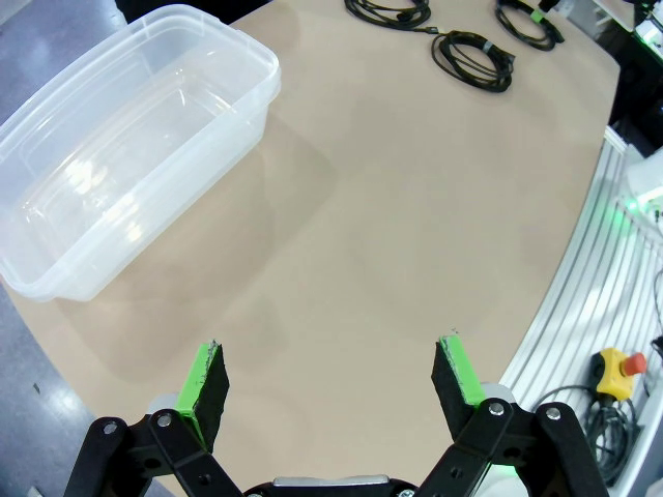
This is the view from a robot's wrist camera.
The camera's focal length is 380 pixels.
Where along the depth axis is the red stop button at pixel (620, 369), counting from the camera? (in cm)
Roughly 49 centimetres

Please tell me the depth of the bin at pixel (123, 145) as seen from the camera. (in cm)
Roughly 40 centimetres

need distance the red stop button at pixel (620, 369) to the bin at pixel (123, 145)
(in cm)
Roughly 83 centimetres

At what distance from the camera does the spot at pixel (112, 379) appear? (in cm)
Roughly 32 centimetres

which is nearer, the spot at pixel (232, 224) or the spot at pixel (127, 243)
The spot at pixel (127, 243)

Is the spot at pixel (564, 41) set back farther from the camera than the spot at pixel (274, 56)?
Yes

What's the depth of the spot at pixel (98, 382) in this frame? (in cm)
Roughly 32 centimetres

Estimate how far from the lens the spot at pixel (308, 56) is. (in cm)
Roughly 49 centimetres

